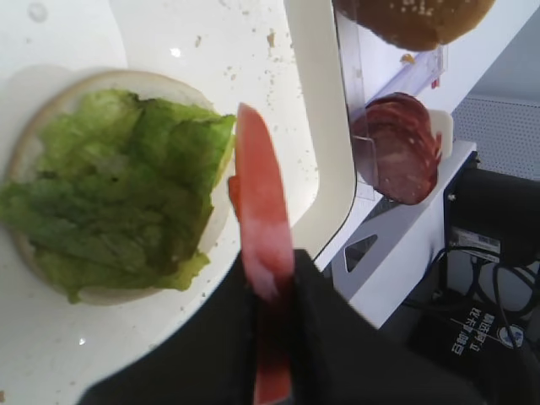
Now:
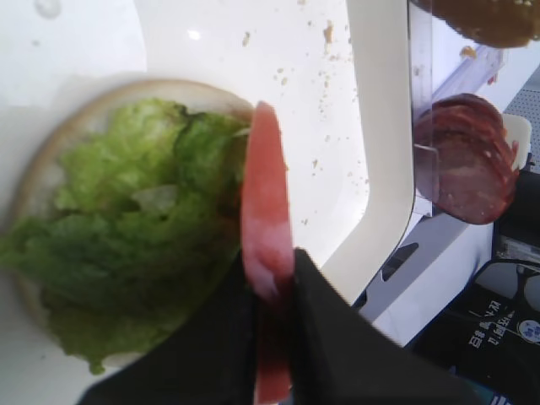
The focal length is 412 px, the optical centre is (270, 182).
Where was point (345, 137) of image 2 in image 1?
[292, 129]
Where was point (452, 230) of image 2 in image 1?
[405, 222]
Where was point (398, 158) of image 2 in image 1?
[339, 147]
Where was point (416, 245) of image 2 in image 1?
[375, 236]
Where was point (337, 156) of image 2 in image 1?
[286, 145]
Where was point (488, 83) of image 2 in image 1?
[432, 87]
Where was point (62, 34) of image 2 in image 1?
[45, 34]
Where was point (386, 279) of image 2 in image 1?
[350, 270]
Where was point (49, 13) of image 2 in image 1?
[39, 18]
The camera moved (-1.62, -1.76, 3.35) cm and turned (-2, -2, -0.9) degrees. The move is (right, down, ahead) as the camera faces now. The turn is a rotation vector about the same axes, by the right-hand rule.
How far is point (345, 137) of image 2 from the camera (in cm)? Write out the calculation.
Match in image 1: (292, 129)
Lens distortion: small
Corrected for the turn = (292, 129) rotated by (2, 2, 0.9) degrees = (308, 115)
Shift in x = 308 - 345 = -37 px
Pixels from centre = 308 - 270 = 38 px
Depth = (focal length * move right - pixels from centre * move ahead) / shift = (412 * (-1.62) - 38 * 3.35) / (-37) = (-667.44 - 127.3) / (-37) = -794.74 / (-37) = 21.5 cm
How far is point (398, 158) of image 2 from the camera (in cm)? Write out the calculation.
Match in image 1: (339, 147)
Lens distortion: small
Corrected for the turn = (339, 147) rotated by (2, 2, 0.9) degrees = (355, 133)
Shift in x = 355 - 398 = -43 px
Pixels from centre = 355 - 270 = 85 px
Depth = (focal length * move right - pixels from centre * move ahead) / shift = (412 * (-1.62) - 85 * 3.35) / (-43) = (-667.44 - 284.75) / (-43) = -952.19 / (-43) = 22.1 cm
